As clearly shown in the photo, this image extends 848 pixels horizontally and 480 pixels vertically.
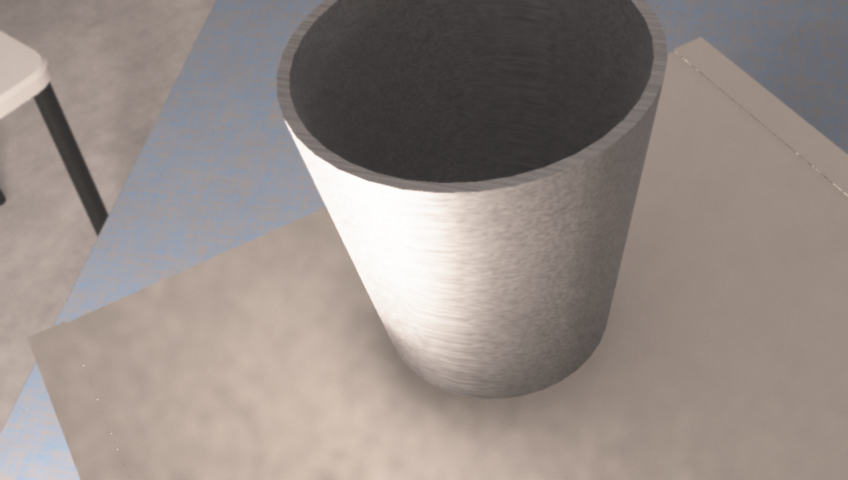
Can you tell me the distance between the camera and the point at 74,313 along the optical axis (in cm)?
94.8

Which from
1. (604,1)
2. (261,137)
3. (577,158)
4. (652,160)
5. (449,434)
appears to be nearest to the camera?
(577,158)

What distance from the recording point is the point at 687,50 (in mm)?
408

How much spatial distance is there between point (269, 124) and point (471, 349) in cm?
81.1

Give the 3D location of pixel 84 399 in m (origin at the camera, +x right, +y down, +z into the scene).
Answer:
(-0.096, 0.045, 0.334)

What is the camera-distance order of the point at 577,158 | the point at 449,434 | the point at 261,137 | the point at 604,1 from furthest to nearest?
the point at 261,137, the point at 449,434, the point at 604,1, the point at 577,158

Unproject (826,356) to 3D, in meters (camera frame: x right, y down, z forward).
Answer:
(0.107, 0.031, 0.315)

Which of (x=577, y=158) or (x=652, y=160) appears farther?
(x=652, y=160)

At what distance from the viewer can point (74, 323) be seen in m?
0.355

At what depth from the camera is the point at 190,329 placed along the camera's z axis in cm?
34.8

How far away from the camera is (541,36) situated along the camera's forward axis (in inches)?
12.28

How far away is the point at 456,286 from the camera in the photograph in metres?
0.273

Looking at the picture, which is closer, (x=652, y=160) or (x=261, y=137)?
(x=652, y=160)

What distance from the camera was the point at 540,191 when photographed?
24.7 cm

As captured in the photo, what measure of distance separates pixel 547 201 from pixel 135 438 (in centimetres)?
14.2

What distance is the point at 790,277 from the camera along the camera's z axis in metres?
0.335

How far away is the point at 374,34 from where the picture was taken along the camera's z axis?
0.308m

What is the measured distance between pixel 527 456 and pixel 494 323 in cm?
4.1

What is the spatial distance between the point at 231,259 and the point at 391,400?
77 millimetres

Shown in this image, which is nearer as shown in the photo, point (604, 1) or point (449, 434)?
point (604, 1)

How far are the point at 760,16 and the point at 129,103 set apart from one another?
140.6cm

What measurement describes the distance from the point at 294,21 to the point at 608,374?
0.923 m

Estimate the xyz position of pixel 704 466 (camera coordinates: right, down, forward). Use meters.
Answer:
(0.070, 0.057, 0.296)
